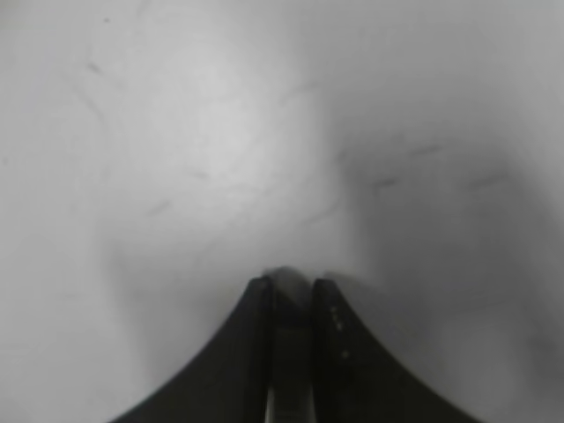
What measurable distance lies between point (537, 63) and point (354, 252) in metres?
0.067

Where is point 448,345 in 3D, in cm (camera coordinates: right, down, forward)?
(4.8, 4.3, 12.5)

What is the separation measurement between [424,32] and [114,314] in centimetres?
11.8

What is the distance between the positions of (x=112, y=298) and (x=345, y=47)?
0.098 m

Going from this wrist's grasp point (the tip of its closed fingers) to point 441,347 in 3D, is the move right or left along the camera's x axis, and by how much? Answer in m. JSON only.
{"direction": "right", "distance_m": 0.043}

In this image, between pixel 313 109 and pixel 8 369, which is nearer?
pixel 313 109

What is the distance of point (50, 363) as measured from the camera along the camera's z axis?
5.34 inches

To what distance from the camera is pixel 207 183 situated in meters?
0.122

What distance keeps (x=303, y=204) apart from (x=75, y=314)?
77mm

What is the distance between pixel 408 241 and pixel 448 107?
37 mm

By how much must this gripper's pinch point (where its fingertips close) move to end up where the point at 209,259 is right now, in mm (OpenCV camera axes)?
(-24, -17, 6)

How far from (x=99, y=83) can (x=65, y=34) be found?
15 mm

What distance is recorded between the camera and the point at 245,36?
11.4 centimetres

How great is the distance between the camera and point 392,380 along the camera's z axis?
7.3 centimetres

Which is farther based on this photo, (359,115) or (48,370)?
(48,370)

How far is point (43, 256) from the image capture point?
0.130m

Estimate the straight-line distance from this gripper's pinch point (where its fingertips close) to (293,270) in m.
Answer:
0.015

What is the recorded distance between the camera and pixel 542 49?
0.359 ft

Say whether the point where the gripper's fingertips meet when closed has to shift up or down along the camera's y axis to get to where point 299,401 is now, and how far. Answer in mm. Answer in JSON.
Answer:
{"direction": "down", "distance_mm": 21}

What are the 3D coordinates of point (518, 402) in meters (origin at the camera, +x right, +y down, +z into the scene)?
(0.068, 0.060, 0.126)

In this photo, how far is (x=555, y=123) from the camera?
11.2cm

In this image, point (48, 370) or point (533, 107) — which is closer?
point (533, 107)

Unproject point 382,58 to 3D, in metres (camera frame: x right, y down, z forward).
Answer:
(0.026, -0.036, 0.113)

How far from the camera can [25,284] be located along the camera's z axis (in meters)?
0.132

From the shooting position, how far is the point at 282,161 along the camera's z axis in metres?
0.119
